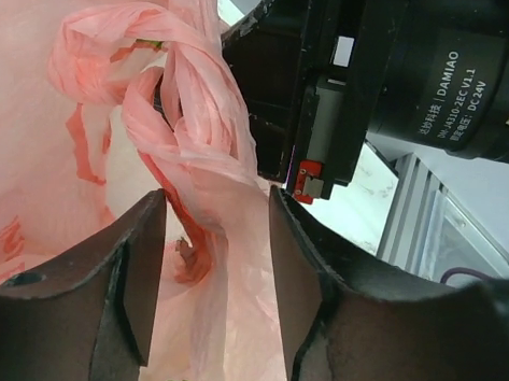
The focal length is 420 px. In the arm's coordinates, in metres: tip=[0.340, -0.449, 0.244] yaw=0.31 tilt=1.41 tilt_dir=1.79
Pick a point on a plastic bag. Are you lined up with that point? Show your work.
Plastic bag: pixel (6, 59)
Going straight down, the gripper lands at: (214, 200)
Gap right in the image ≈ -0.077 m
Gap up in the image ≈ 0.057 m
Image right, in the arm's axes = (cos(yaw), sin(yaw)) = (cos(0.31), sin(0.31)) = (0.952, 0.305)
Image up, in the arm's axes = (-sin(yaw), cos(yaw)) = (-0.305, 0.952)
Move = gap right · image right + gap up · image up = -0.077 · (0.952, 0.305) + 0.057 · (-0.305, 0.952) = (-0.091, 0.031) m
New position = tip + move = (0.340, -0.449) + (-0.091, 0.031) = (0.249, -0.418) m
Length of the move = √((-0.091)² + 0.031²) = 0.096 m
Lined up (within 0.02 m)? 0.096 ≥ 0.02, so no
